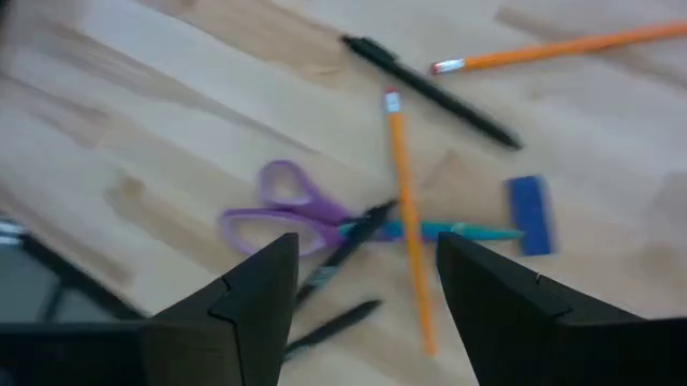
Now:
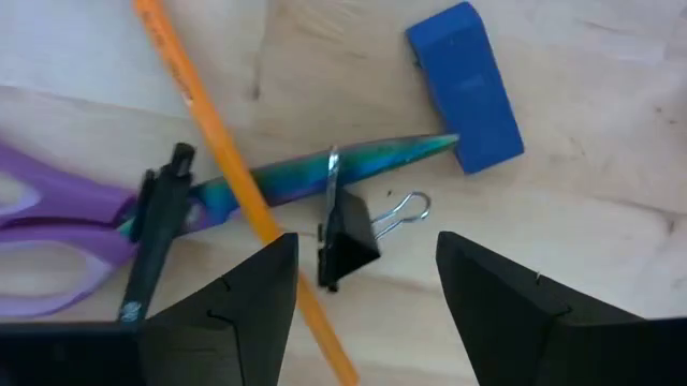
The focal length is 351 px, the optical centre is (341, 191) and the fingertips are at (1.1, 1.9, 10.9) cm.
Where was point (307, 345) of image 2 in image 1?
[404, 331]
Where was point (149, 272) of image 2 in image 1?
[342, 254]
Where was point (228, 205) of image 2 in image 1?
[396, 233]
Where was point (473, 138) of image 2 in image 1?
[532, 237]
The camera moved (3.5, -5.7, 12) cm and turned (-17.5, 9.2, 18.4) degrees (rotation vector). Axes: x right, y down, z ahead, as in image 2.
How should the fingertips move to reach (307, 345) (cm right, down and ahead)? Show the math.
Same point in image 1: (404, 331)
Lens distortion: small
Without the rotation = (404, 331) rotated by (17.5, -9.2, -18.4) degrees = (367, 201)
Disparity in y = 201 - 345 = -144 px
Pixels from centre = 201 - 191 = 10 px
Depth = (focal length × move down - pixels from centre × move ahead) / disparity = (351 × (-5.7) - 10 × 12) / (-144) = (-2000.7 - 120) / (-144) = -2120.7 / (-144) = 14.7 cm
Right of the camera = (x - centre x) × depth / focal length = (307 - 341) × 14.7 / 351 = -1.4 cm
Down from the camera = (y - centre y) × depth / focal length = (345 - 191) × 14.7 / 351 = 6.4 cm
From the fingertips = (right, down, depth) - fingertips = (-1.4, 6.4, 14.7) - (1.1, 1.9, 10.9) = (-2.5, 4.5, 3.8) cm
Between the fingers? no
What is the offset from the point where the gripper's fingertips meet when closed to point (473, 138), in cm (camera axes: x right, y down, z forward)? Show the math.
Same point in image 1: (532, 237)
Lens distortion: small
Without the rotation = (532, 237) rotated by (17.5, -9.2, -18.4) degrees = (457, 79)
Disparity in y = 79 - 138 = -59 px
Pixels from centre = 79 - 191 = -112 px
Depth = (focal length × move down - pixels from centre × move ahead) / disparity = (351 × (-5.7) - (-112) × 12) / (-59) = (-2000.7 - (-1344)) / (-59) = -656.7 / (-59) = 11.1 cm
Right of the camera = (x - centre x) × depth / focal length = (473 - 341) × 11.1 / 351 = 4.2 cm
Down from the camera = (y - centre y) × depth / focal length = (138 - 191) × 11.1 / 351 = -1.7 cm
From the fingertips = (right, down, depth) - fingertips = (4.2, -1.7, 11.1) - (1.1, 1.9, 10.9) = (3.1, -3.6, 0.2) cm
Between the fingers? no
